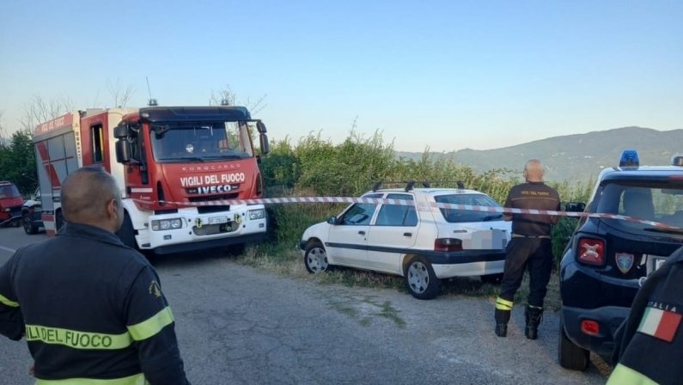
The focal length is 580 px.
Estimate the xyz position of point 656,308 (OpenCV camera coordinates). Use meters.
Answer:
(0.72, 0.26, 1.33)

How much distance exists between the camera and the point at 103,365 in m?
2.21

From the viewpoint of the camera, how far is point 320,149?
56.7ft

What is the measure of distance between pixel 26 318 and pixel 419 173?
13500mm

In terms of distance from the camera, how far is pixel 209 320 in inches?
277

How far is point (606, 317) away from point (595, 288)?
0.23m

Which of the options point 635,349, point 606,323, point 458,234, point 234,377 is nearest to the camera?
point 635,349

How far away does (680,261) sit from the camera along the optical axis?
1367 mm

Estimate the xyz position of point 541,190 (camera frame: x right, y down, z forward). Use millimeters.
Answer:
(2147, -23, 6215)

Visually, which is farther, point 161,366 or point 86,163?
point 86,163

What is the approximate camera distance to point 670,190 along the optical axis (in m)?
4.52

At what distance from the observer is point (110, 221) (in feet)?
7.83

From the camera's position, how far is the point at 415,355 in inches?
224

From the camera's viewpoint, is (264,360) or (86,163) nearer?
(264,360)

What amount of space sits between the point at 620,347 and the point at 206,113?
10382mm

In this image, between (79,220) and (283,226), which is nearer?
(79,220)

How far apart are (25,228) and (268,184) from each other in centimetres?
969

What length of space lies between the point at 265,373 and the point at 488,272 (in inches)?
148

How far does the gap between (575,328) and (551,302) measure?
342 centimetres

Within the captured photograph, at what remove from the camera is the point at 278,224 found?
43.9 feet

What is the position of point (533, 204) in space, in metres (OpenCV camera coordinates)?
(2.05, 0.12, 6.20)

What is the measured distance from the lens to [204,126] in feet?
36.8

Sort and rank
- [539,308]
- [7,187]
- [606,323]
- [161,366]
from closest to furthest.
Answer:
[161,366] < [606,323] < [539,308] < [7,187]
